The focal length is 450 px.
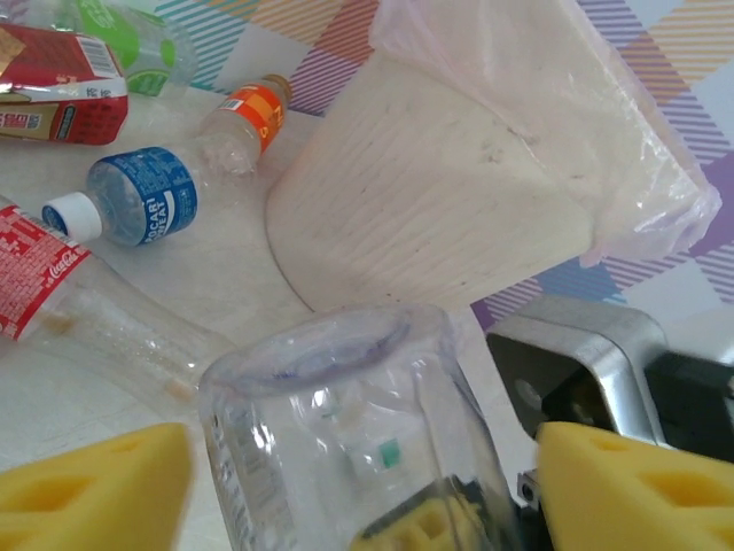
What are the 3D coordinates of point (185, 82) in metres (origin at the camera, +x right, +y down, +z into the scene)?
(-0.169, -0.187, 0.430)

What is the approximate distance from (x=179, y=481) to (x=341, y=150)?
30.4cm

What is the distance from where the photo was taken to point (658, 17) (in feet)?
1.713

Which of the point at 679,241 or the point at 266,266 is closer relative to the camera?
the point at 679,241

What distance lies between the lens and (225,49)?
466mm

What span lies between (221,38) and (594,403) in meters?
0.480

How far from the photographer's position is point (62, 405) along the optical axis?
0.860 ft

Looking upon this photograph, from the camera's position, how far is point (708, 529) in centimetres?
5.6

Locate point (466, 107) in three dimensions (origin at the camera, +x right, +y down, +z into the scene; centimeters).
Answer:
(6.4, -10.3, 27.3)

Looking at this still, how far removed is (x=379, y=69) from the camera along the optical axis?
32.3cm

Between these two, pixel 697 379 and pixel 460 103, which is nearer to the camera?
pixel 697 379

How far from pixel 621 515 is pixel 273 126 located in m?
0.434

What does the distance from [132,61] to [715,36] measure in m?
0.598

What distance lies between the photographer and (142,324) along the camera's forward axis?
31.6cm

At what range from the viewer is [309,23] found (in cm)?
48.3

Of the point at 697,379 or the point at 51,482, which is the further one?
the point at 697,379

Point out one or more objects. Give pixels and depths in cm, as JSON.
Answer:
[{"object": "red carton", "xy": [56, 86], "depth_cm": 29.0}]

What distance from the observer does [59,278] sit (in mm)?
235
